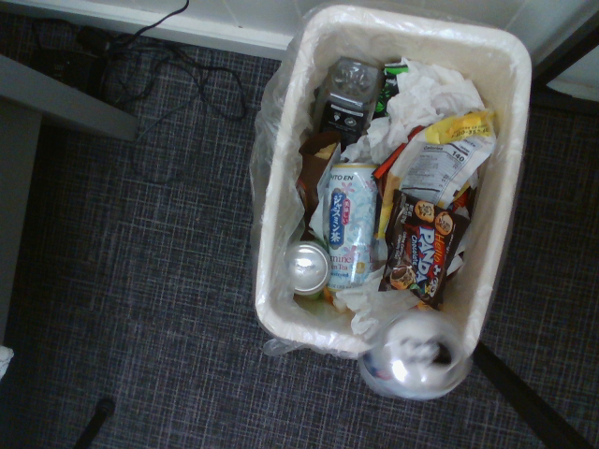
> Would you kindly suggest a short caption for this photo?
Lined bin of discarded snack and drink packaging
> closest to cam between the point at (573, 389) and the loose cans at (351, 225)?
the loose cans at (351, 225)
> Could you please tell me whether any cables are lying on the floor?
Yes, dark cables.
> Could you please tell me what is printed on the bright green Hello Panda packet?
The Hello Panda packet is actually mostly dark brown rather than bright green, and it has the brand name and round panda cookie pictures on it.
